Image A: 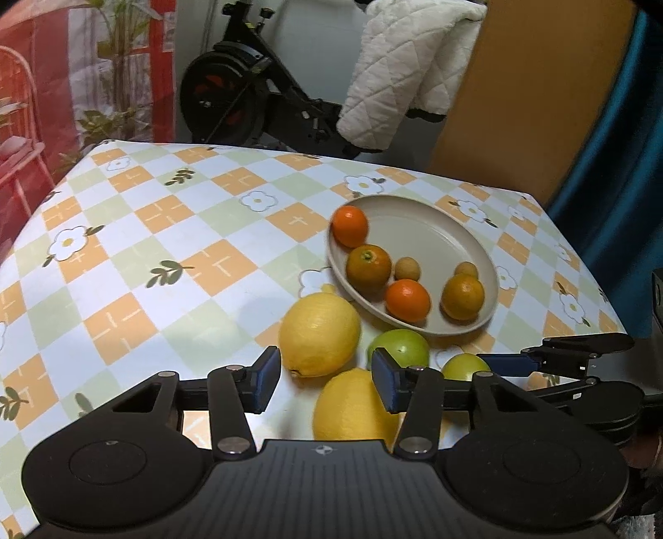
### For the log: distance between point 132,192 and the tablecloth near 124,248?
About 10.7 cm

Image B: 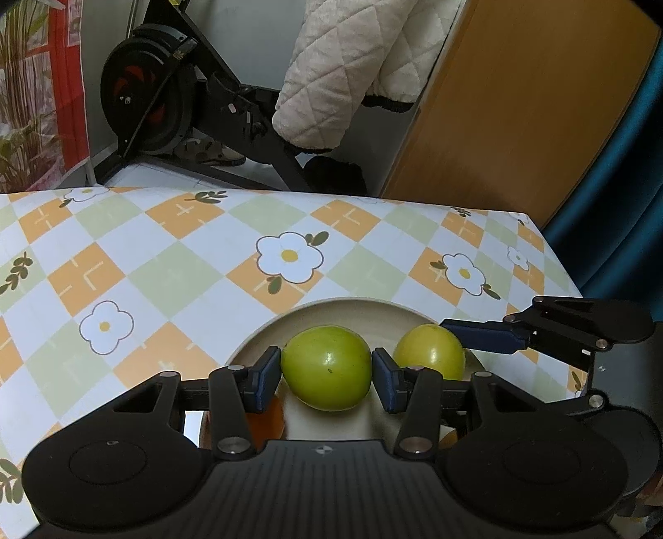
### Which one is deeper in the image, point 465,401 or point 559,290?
Point 559,290

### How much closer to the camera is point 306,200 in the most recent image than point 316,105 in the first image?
49.4 cm

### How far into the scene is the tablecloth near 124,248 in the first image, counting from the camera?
About 27.1 cm

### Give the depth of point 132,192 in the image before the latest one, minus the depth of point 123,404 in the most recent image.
25.9 cm

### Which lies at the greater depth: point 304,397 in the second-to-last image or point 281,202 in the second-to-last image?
Point 281,202 in the second-to-last image

